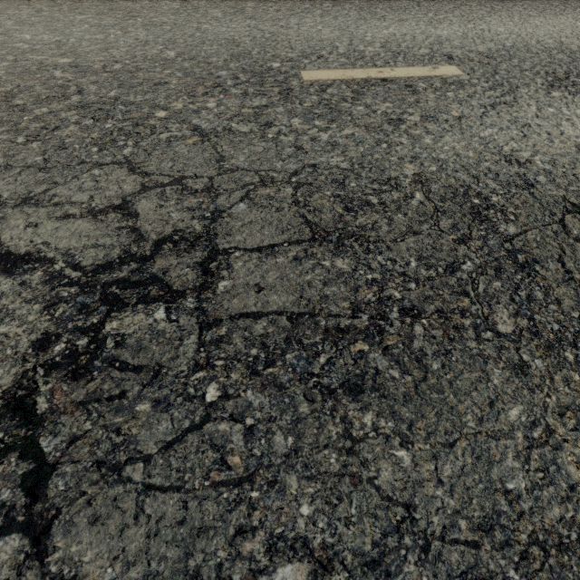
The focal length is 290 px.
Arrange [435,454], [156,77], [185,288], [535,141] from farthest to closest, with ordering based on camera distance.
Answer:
[156,77], [535,141], [185,288], [435,454]

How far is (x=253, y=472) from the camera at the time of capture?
106 centimetres

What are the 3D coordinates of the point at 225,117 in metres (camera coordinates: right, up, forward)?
(-0.48, 1.27, 2.14)

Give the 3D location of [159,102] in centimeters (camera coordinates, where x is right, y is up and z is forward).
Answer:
(-99, 142, 220)

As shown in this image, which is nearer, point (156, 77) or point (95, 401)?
point (95, 401)

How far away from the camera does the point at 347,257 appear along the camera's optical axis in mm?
1545

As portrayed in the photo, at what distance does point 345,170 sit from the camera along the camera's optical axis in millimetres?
1888

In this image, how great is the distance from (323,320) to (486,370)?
2.46 ft

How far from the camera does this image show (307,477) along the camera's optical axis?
1059 mm

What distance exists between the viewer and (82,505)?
0.99 m

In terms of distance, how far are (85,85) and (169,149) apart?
1117mm

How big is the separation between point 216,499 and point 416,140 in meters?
2.42

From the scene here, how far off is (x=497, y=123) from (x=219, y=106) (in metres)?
2.15

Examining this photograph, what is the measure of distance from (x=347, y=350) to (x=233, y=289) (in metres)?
0.61

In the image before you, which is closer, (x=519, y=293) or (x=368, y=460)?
(x=368, y=460)

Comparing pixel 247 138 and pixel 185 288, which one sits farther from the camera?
pixel 247 138

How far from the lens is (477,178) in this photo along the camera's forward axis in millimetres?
1913

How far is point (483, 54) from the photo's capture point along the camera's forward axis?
2.93 meters

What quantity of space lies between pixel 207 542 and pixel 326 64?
341 centimetres

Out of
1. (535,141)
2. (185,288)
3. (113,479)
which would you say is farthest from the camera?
(535,141)

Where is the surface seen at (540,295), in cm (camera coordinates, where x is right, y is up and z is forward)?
(129, -3, 149)

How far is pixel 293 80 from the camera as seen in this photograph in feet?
8.10

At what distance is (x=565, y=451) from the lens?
114 centimetres
